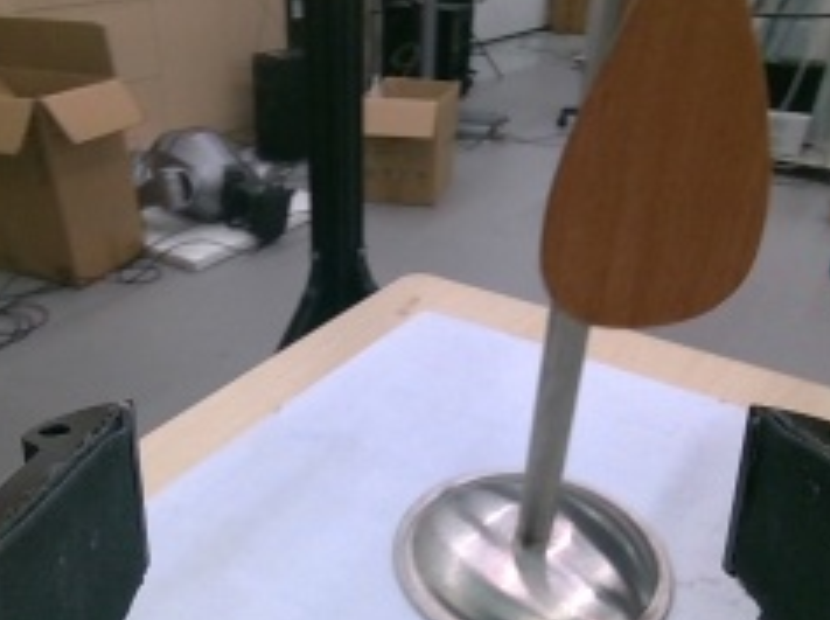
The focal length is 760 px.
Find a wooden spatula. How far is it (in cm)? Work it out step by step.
Position in the image: (656, 204)
Edge pixels: (562, 157), (768, 157)
Size in the image = 768 - 562 = 206 px
Actual size: about 6.6 cm
Distance = focal length * actual size / size in the image = 760 * 6.6 / 206 = 24.3 cm
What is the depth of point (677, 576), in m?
0.407
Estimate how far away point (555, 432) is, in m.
0.363
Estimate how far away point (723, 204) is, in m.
0.252
